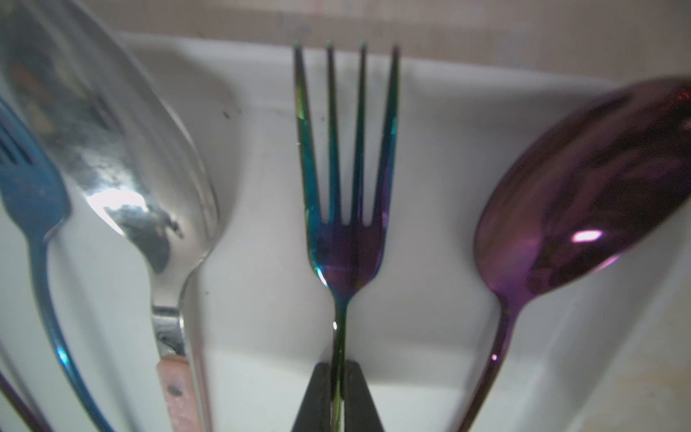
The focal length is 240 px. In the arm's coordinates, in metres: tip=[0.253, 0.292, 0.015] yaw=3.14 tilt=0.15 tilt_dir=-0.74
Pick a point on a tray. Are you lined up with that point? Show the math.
Tray: pixel (261, 187)
Going straight down, the gripper lands at: (355, 362)
Gap right in the picture ≈ -0.027 m
Gap up in the picture ≈ 0.066 m
Picture right, in the arm's axes = (cos(yaw), sin(yaw)) = (cos(3.14), sin(3.14)) = (-1.000, 0.002)
Picture up, in the arm's axes = (-sin(yaw), cos(yaw)) = (-0.002, -1.000)
Move = gap right · picture right + gap up · picture up = -0.027 · (-1.000, 0.002) + 0.066 · (-0.002, -1.000) = (0.027, -0.066) m
Goal = tip + move = (0.253, 0.292) + (0.027, -0.066) = (0.280, 0.226) m
Distance to move = √(0.027² + (-0.066)²) = 0.071 m
Lined up (within 0.02 m)? 0.071 ≥ 0.02, so no
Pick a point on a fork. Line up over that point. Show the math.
Fork: pixel (345, 239)
Going straight down, the gripper lands at: (355, 362)
Gap right in the picture ≈ -0.002 m
Gap up in the picture ≈ 0.053 m
Picture right, in the arm's axes = (cos(yaw), sin(yaw)) = (cos(3.14), sin(3.14)) = (-1.000, 0.002)
Picture up, in the arm's axes = (-sin(yaw), cos(yaw)) = (-0.002, -1.000)
Move = gap right · picture right + gap up · picture up = -0.002 · (-1.000, 0.002) + 0.053 · (-0.002, -1.000) = (0.002, -0.053) m
Goal = tip + move = (0.253, 0.292) + (0.002, -0.053) = (0.255, 0.239) m
Distance to move = √(0.002² + (-0.053)²) = 0.053 m
Lined up already (within 0.02 m)? 0.053 ≥ 0.02, so no
